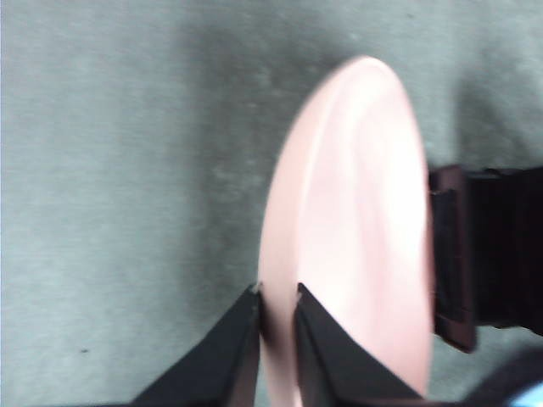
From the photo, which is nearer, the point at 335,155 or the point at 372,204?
the point at 335,155

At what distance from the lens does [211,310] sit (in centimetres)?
27.0

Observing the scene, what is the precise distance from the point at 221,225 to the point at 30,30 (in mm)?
187

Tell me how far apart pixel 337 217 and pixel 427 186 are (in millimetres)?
115

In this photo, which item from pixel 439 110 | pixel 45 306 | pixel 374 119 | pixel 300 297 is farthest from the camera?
pixel 439 110

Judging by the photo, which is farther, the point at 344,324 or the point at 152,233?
the point at 152,233

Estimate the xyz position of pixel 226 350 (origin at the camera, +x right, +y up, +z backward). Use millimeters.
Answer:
(-11, -32, -84)

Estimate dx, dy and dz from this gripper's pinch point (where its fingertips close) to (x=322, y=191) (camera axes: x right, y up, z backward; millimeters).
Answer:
(18, 35, -39)

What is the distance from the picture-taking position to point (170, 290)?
267mm

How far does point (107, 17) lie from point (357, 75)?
0.192m

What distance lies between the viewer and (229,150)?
0.279 m

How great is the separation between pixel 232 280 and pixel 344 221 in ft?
0.393

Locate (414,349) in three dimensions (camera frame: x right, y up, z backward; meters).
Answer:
(0.081, -0.086, -0.228)

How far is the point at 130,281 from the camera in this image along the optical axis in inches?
10.36

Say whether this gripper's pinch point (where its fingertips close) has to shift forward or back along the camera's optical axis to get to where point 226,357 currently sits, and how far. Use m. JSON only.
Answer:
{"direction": "back", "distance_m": 0.041}

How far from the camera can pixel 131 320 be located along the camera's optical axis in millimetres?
262

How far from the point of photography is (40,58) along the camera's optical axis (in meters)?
0.263

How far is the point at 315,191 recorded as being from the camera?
0.156m

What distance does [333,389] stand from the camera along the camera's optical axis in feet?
0.232

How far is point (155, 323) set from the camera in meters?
0.264

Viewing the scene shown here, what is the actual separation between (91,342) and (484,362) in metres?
0.287

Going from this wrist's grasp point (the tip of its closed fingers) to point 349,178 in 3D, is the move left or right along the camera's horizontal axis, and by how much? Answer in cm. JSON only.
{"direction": "right", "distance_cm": 3.4}

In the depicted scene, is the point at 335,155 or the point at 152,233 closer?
the point at 335,155

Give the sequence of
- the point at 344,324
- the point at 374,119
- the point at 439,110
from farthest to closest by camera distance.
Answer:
1. the point at 439,110
2. the point at 374,119
3. the point at 344,324

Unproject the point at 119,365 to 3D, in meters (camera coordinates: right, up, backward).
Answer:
(-0.106, -0.108, -0.258)

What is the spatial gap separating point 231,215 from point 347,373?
208 millimetres

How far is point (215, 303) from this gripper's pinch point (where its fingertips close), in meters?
0.159
